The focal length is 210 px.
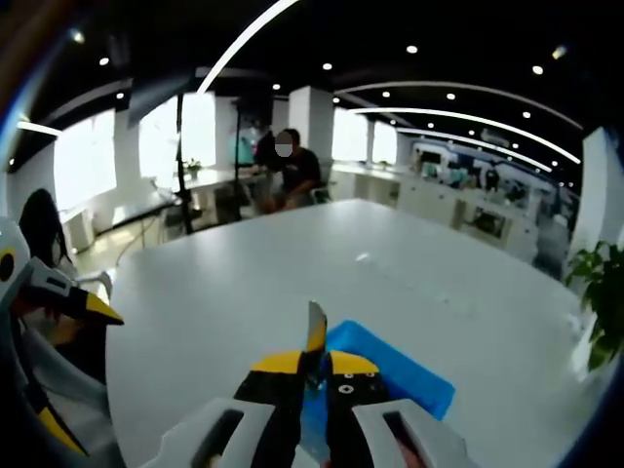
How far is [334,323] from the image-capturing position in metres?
0.314

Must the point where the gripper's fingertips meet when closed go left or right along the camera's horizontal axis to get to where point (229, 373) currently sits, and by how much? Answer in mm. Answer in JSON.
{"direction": "left", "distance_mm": 115}

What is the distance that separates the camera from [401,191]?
93.34 inches

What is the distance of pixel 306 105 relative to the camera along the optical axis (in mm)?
2889

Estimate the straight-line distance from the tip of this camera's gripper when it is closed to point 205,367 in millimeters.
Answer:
204

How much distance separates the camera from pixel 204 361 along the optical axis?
0.223 m

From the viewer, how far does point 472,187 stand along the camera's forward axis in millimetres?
3585

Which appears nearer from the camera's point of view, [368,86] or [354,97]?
[368,86]

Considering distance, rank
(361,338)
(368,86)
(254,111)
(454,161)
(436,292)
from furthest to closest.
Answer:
1. (454,161)
2. (368,86)
3. (254,111)
4. (436,292)
5. (361,338)

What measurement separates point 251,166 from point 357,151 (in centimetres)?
387.5

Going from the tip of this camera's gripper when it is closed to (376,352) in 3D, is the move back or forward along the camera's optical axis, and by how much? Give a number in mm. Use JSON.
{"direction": "forward", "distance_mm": 98}

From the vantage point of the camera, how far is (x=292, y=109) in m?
3.130

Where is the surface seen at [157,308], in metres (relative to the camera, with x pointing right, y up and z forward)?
(-0.301, -0.118, 0.294)

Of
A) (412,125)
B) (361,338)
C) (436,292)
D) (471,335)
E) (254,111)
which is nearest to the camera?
(361,338)

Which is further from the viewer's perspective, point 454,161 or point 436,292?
point 454,161

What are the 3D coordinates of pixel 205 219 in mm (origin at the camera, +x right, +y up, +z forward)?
(-1351, 333, 2260)

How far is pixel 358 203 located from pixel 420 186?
1624 mm

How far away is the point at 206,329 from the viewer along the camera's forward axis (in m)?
0.278

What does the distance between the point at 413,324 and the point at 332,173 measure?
3054 millimetres

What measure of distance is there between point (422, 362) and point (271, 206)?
1983 millimetres

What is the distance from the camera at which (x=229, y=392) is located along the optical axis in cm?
18.9

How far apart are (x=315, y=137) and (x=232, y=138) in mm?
1906

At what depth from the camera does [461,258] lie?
1.738 ft

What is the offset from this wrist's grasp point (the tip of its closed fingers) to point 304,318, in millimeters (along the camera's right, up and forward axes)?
(-21, -56, 197)

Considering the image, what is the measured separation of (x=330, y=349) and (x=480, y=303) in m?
0.367

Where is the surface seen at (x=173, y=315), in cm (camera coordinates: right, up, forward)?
(-25.3, -12.3, 28.8)
